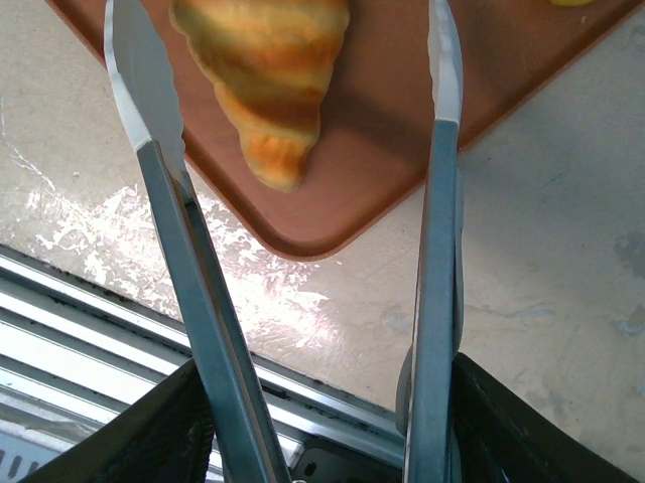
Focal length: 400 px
My fingers reach the brown tray at (370, 153) once I move one inch to the right, zero inches up and six inches forward.
